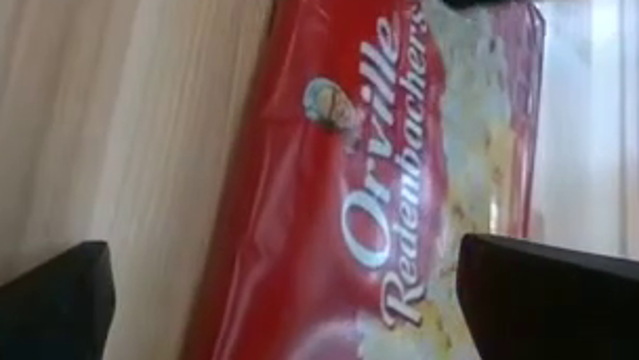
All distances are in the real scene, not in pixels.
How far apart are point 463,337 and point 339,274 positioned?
50mm

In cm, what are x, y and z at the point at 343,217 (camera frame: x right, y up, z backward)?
(0.4, -0.7, -13.9)

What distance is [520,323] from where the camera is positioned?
91 mm

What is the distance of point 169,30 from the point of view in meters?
0.119

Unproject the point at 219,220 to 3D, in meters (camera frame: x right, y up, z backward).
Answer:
(-0.019, -0.007, -0.124)

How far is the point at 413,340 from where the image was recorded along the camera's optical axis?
15.5 centimetres

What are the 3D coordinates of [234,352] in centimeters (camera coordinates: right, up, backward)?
(-1.5, -2.9, -11.4)

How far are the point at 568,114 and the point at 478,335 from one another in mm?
194

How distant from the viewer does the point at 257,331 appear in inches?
4.62

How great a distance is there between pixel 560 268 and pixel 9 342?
0.065m

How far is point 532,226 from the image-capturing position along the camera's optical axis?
0.770 ft

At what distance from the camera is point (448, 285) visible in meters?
0.168

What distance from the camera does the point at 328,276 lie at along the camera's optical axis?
133 millimetres

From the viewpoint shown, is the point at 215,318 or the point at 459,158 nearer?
the point at 215,318

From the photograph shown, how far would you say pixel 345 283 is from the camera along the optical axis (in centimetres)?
13.7

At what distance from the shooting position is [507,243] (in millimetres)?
98

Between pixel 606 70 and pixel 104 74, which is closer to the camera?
pixel 104 74

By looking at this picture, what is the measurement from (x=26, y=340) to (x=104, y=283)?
2.6cm

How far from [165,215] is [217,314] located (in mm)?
19

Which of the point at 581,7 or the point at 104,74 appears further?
the point at 581,7

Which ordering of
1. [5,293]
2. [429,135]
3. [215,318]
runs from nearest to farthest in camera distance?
[5,293] → [215,318] → [429,135]

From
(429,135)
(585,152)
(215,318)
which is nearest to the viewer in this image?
(215,318)

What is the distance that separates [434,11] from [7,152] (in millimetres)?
117
